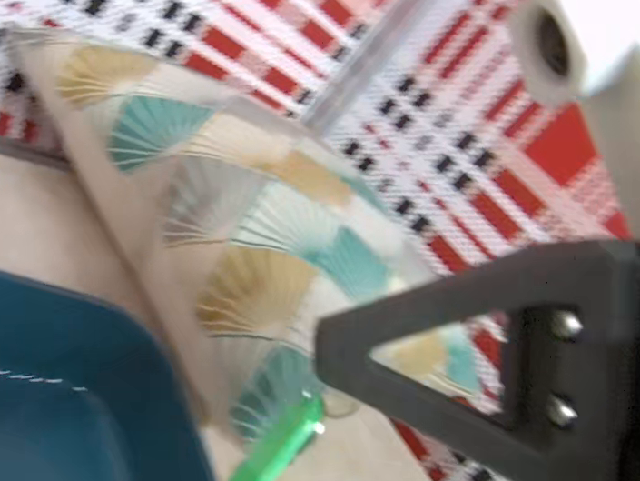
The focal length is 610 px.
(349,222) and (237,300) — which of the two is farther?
(349,222)

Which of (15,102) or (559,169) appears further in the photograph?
(559,169)

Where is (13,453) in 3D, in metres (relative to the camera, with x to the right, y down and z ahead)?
(-0.173, 0.113, 0.316)

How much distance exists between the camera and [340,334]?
0.179m

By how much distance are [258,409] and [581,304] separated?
243mm

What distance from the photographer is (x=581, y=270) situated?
17.0cm

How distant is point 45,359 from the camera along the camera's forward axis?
36.1 centimetres

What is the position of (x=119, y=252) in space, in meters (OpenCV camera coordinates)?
(-0.189, 0.010, 0.552)

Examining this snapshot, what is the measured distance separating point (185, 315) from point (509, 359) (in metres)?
0.274

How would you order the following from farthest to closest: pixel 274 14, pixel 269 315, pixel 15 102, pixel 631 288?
1. pixel 274 14
2. pixel 15 102
3. pixel 269 315
4. pixel 631 288

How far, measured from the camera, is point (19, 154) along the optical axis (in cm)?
57.9

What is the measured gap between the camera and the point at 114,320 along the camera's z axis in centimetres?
37.4

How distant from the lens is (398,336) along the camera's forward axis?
17.9 centimetres

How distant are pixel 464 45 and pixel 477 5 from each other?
45 millimetres

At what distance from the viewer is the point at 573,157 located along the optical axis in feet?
2.454

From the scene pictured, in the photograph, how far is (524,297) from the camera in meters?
0.174

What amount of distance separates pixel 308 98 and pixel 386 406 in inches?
28.73

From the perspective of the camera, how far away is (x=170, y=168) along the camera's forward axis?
0.460m

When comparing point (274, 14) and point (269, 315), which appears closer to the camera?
point (269, 315)

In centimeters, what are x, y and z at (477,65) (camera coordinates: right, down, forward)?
(18.4, -19.9, 80.8)

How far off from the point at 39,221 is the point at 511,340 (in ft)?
1.391

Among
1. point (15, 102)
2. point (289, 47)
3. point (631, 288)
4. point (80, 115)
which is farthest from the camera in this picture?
point (289, 47)

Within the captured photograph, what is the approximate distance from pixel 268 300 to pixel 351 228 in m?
0.138
